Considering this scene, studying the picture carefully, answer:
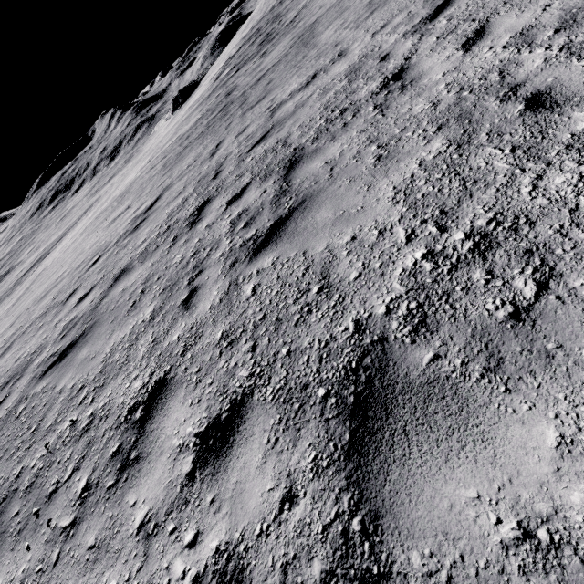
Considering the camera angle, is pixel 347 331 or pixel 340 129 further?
pixel 340 129

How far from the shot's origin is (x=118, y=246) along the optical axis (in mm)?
7543

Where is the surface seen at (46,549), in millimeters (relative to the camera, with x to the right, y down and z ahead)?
(-1986, 2090, 2367)

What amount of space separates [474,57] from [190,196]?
5709 millimetres

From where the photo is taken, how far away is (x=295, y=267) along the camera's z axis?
2.99 m

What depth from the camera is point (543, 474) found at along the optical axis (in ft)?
3.98

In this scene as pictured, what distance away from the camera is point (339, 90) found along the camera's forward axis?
5.85 m

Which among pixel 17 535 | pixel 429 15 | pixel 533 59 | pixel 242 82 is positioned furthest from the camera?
pixel 242 82

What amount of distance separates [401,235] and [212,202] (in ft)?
14.1

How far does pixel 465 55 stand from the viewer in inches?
154

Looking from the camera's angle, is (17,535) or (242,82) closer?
(17,535)

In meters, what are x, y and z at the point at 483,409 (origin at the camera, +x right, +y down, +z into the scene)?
(0.95, 0.58, 1.46)

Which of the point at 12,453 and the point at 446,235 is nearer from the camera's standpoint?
the point at 446,235

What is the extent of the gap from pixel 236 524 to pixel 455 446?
1317 mm

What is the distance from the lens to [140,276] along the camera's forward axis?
5215 millimetres

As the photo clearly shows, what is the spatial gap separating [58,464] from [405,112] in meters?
5.73

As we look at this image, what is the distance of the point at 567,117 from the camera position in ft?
7.71

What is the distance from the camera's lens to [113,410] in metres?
3.09

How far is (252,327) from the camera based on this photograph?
109 inches

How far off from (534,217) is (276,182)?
11.4ft

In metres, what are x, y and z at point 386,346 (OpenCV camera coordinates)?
(0.63, 0.36, 1.93)

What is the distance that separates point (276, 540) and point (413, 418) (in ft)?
3.23

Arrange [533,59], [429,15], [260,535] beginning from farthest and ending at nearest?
[429,15] → [533,59] → [260,535]
